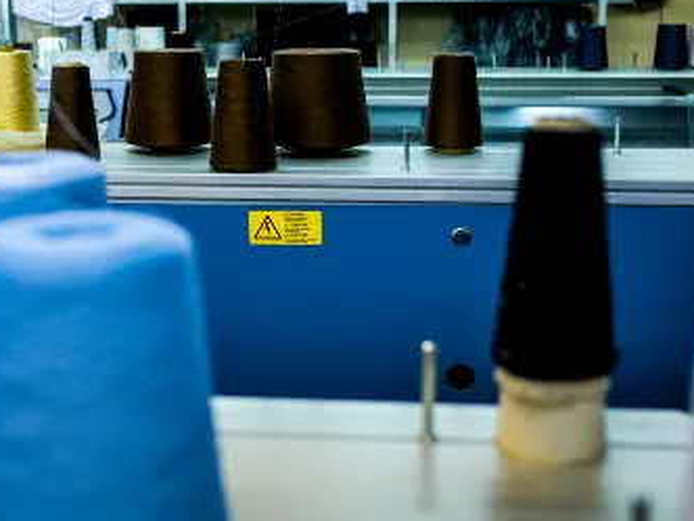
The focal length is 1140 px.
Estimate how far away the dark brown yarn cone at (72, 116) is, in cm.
208.0
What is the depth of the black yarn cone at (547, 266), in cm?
82.9
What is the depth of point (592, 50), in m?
5.426
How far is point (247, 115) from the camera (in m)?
2.035
